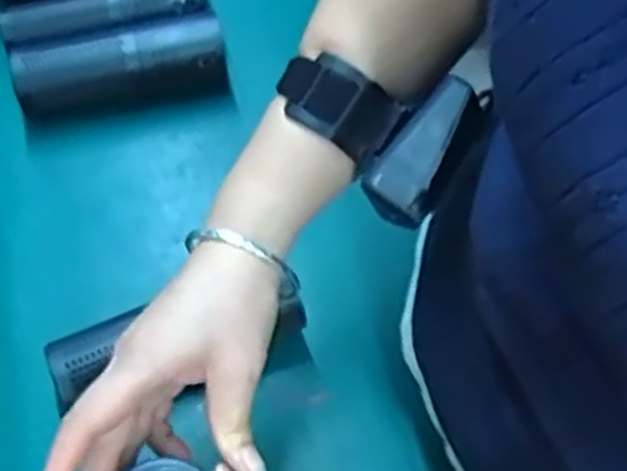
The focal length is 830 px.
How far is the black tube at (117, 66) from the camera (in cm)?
65.0
